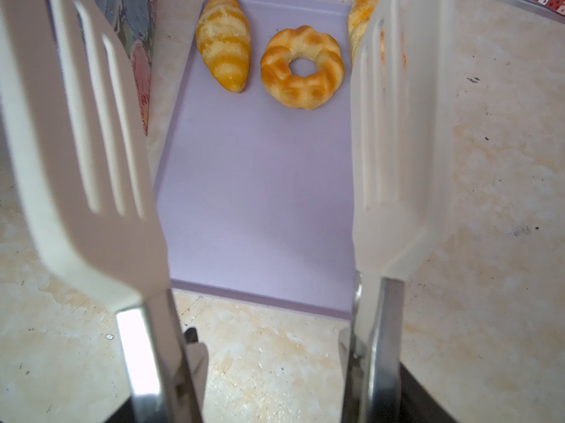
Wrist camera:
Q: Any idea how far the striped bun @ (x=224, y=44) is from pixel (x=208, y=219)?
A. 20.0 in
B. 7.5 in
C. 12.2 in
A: B.
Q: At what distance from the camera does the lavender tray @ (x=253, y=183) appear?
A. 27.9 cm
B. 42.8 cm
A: A.
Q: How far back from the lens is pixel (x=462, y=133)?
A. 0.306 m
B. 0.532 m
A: A.
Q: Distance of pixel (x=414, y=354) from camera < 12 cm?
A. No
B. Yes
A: A.
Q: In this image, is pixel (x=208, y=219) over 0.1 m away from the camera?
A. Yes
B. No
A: A.
